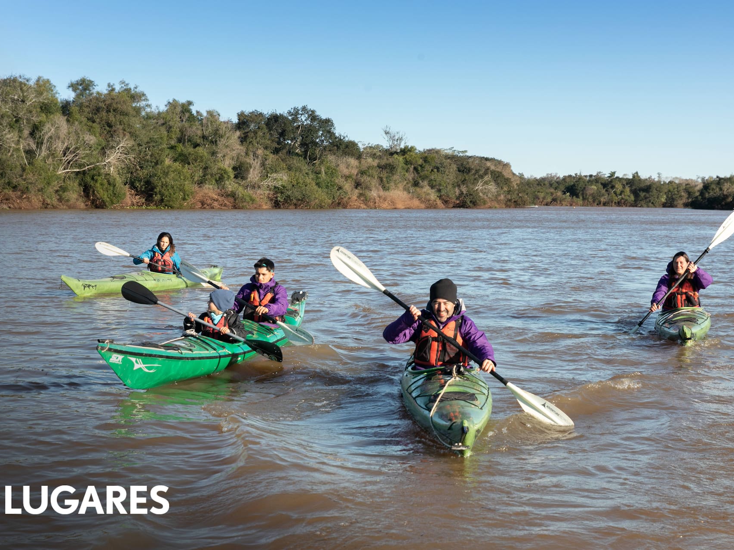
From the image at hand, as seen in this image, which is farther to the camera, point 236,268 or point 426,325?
point 236,268

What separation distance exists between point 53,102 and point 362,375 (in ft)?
116

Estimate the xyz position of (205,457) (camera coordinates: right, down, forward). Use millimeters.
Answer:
(-1090, 1237, 4454)

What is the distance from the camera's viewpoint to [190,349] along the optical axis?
6.07 metres

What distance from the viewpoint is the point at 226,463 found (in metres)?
4.37

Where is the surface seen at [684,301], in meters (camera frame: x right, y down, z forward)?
(4.25, 0.35, 8.71)

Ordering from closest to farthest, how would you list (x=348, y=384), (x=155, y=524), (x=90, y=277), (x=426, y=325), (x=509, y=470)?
(x=155, y=524) → (x=509, y=470) → (x=426, y=325) → (x=348, y=384) → (x=90, y=277)

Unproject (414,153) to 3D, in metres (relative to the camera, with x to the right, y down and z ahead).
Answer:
(4.96, -12.62, 68.05)

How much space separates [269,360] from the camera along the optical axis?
727 centimetres

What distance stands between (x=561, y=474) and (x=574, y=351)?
3.83 m

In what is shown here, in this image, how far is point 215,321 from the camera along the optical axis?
6.65 m

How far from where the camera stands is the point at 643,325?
9.30m

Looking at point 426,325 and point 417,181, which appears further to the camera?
point 417,181

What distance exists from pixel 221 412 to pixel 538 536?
289cm

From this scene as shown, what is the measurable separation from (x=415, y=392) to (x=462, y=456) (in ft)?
2.26

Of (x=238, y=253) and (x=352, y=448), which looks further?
(x=238, y=253)

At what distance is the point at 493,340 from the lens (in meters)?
8.44

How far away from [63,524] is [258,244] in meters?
17.9

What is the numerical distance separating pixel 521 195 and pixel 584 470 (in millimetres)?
71931

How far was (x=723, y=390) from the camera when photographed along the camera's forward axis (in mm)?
6290

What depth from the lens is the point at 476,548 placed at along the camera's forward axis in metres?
3.40

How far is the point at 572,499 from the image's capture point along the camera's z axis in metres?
3.93

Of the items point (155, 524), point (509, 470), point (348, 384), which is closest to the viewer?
point (155, 524)
